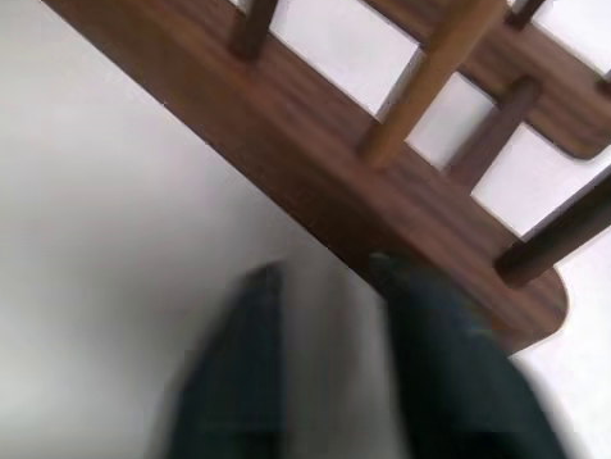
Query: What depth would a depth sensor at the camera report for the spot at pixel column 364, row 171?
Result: 11.0 cm
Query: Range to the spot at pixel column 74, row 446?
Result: 8.4 cm
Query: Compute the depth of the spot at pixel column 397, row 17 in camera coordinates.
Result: 19.3 cm
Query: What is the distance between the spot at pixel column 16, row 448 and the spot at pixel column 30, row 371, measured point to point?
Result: 1.3 cm
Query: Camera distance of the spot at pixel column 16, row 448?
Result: 8.2 cm
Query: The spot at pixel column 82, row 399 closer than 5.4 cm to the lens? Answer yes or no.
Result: no
